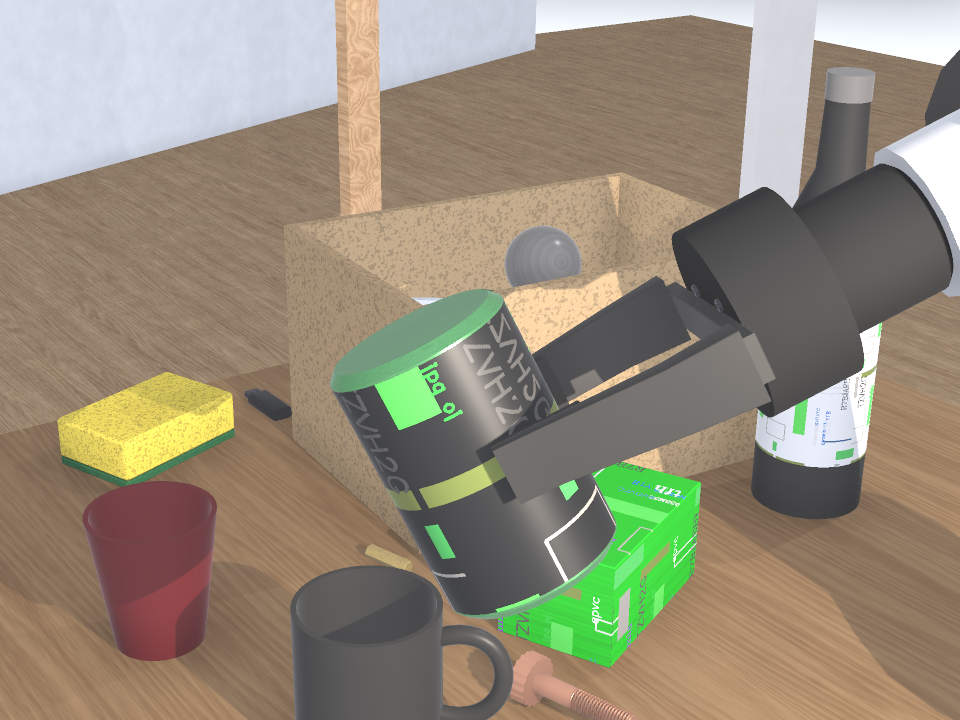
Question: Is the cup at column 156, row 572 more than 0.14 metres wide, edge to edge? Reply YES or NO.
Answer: NO

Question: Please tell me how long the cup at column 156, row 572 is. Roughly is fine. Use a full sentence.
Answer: Taking its longest dimension, the cup at column 156, row 572 measures about 0.10 metres.

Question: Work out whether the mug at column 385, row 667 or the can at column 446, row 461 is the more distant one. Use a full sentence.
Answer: As for the mug at column 385, row 667 and the can at column 446, row 461, the farther away is the mug.

